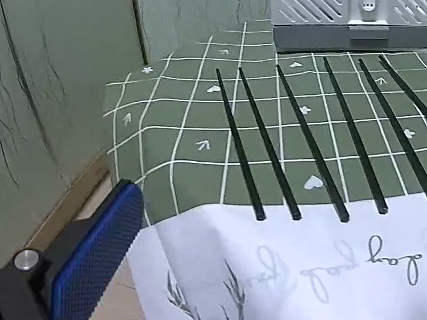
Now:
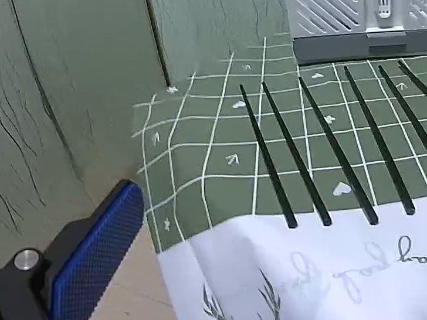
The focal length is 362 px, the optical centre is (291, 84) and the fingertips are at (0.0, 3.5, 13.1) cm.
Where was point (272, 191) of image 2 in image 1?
[242, 180]
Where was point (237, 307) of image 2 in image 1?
[201, 298]
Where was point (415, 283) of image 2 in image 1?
[385, 285]
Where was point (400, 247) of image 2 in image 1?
[370, 247]
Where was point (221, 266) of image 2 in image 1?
[186, 255]
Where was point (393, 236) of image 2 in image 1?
[363, 235]
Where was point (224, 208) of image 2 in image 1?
[192, 195]
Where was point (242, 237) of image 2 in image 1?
[209, 227]
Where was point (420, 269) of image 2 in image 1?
[390, 271]
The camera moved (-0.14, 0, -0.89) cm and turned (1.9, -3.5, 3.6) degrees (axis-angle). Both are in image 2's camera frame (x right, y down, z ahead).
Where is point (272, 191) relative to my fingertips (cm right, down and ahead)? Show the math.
In image 1: (242, 180)
Lens distortion: small
Without the rotation = (242, 180) rotated by (-1.9, 3.5, -3.6) degrees = (270, 195)
Parallax in y = 195 - 191 = 4 px, too small to triangulate
Depth by eye: about 29.3 cm
Right of the camera: about -1.5 cm
Down from the camera: about 8.9 cm
From the fingertips = (right, down, depth) - fingertips = (-1.5, 8.9, 29.3) - (0.0, 3.5, 13.1) = (-1.5, 5.4, 16.2) cm
Would the fingertips close on that exact spot? no
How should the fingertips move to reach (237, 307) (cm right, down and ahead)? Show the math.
In image 1: (201, 298)
Lens distortion: too large to triangulate
Depth by eye: about 25.6 cm
Right of the camera: about -4.5 cm
Down from the camera: about 18.5 cm
From the fingertips = (right, down, depth) - fingertips = (-4.5, 18.5, 25.6) - (0.0, 3.5, 13.1) = (-4.5, 15.0, 12.5) cm
Would the fingertips close on that exact spot? no
